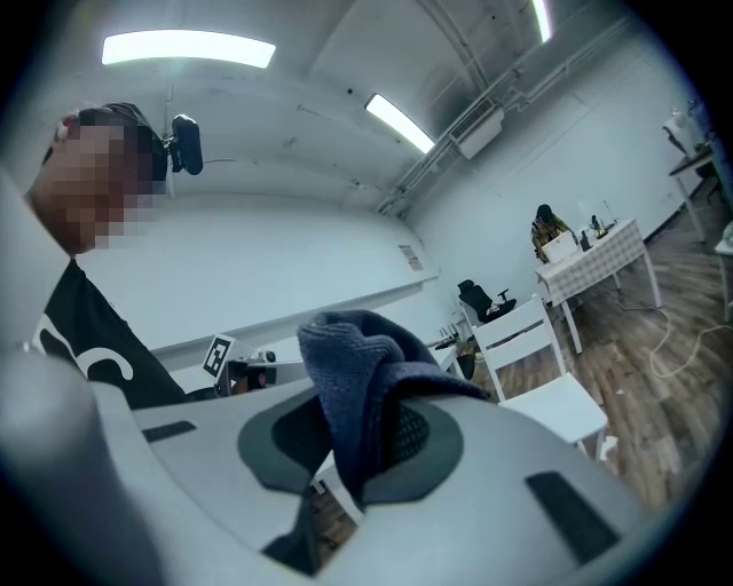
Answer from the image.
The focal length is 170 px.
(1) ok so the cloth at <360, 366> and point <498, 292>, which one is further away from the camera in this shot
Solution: point <498, 292>
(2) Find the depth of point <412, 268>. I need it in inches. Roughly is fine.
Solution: 113 inches
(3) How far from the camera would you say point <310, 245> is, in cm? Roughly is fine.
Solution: 186 centimeters
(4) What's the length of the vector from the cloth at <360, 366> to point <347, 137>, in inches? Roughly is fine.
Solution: 103 inches
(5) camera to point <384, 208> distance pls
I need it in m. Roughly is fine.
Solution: 3.14 meters
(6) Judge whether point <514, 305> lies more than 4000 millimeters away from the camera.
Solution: no
